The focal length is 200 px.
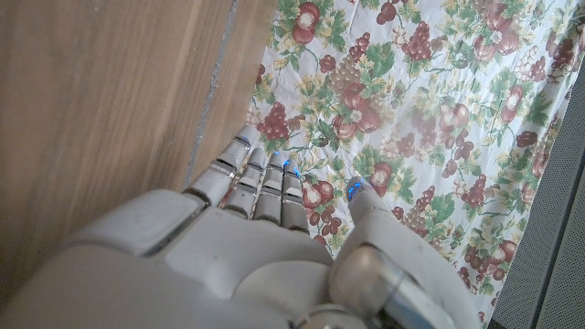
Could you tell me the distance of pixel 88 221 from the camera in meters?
0.127

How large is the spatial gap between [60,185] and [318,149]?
1.560ft

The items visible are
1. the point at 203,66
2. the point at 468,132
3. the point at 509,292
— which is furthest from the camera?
the point at 509,292

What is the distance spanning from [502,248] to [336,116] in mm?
621

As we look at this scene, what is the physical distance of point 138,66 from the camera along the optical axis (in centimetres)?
13.2

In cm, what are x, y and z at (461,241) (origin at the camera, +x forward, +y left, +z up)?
(60.3, -48.7, -19.0)

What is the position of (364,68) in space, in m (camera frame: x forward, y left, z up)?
(0.532, -0.178, 0.247)

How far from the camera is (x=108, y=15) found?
0.103m

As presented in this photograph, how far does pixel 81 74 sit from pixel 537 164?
0.926 metres

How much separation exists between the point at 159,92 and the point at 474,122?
28.84 inches

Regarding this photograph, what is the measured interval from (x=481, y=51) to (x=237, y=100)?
0.653 meters

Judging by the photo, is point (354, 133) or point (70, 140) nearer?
point (70, 140)

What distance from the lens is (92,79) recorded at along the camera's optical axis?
105mm

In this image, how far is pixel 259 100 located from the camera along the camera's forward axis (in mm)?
519

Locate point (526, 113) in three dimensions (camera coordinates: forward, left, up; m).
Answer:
(0.579, -0.651, 0.152)

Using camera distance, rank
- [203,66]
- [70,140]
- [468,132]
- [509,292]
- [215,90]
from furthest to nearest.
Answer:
[509,292]
[468,132]
[215,90]
[203,66]
[70,140]

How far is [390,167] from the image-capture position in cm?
56.1

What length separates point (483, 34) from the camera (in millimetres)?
545

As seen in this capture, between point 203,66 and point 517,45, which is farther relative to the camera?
point 517,45

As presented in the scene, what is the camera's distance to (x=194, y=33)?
184mm

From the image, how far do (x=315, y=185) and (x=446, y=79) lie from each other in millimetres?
440

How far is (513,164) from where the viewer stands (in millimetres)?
589

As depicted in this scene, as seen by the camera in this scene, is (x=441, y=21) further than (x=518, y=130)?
No
